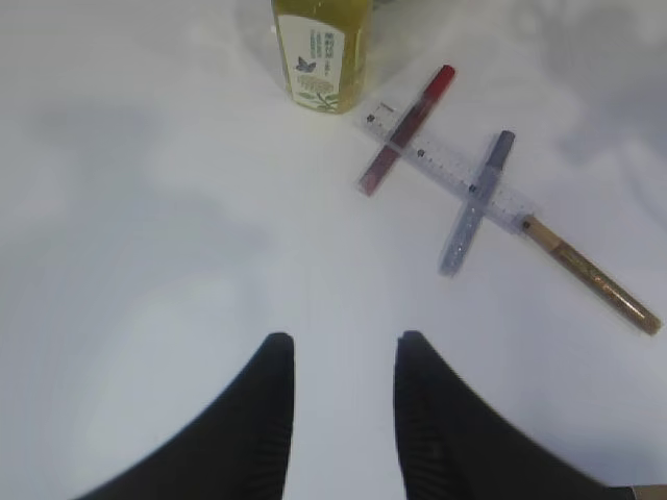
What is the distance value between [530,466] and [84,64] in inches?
18.78

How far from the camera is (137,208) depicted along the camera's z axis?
41.6 cm

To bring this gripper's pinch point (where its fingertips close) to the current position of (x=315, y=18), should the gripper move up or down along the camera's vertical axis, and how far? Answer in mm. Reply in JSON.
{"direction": "up", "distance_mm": 160}

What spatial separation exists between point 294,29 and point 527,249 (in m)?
0.245

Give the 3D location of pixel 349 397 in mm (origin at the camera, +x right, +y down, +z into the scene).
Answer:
(12, 124, 388)

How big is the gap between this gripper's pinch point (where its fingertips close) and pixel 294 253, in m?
0.291

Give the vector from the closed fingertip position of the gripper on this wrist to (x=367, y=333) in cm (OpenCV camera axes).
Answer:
(2.4, 4.7, 27.7)

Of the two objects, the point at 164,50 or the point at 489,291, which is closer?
the point at 489,291

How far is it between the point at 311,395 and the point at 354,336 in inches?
2.15

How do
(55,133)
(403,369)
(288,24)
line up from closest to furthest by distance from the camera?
(403,369) < (288,24) < (55,133)

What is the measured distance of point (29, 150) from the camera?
1.396 ft

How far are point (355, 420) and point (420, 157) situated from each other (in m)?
0.214

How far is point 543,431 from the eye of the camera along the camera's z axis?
15.15 inches

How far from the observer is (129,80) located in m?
0.439

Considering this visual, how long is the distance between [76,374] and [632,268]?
43.7cm

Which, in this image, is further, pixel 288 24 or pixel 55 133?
pixel 55 133

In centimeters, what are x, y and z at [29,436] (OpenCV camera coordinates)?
(-22.4, 15.0, 38.0)

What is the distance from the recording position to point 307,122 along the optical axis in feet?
1.417

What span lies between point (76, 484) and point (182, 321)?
5.33 inches

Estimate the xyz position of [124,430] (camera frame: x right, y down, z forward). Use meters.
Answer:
(-0.154, 0.146, 0.382)

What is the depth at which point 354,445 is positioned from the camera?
38.2cm

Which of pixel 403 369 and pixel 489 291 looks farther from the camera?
pixel 489 291

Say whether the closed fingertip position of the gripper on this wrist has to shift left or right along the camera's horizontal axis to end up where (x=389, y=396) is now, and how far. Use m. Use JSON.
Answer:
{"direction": "right", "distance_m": 0.040}

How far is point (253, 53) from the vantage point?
44.4 cm

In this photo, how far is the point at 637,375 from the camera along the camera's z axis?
0.393 metres

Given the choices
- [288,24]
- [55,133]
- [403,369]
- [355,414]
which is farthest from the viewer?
[55,133]

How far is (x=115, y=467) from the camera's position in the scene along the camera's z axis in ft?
1.235
